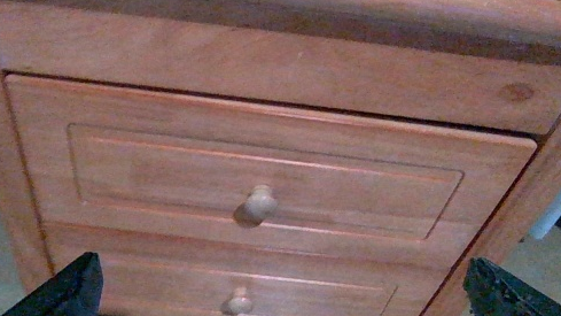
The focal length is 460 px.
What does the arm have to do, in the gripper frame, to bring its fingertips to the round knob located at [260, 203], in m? It's 0.006 m right, 0.119 m down and 0.208 m forward in the gripper's frame.
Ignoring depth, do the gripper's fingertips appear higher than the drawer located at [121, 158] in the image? No.
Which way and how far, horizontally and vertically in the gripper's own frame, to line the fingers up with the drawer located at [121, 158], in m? The sideways and vertical offset from the gripper's axis to the drawer located at [121, 158] is 0.099 m left and 0.091 m down.
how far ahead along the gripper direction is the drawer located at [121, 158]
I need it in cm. The drawer located at [121, 158]: 22.8 cm.
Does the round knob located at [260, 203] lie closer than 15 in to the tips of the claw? yes
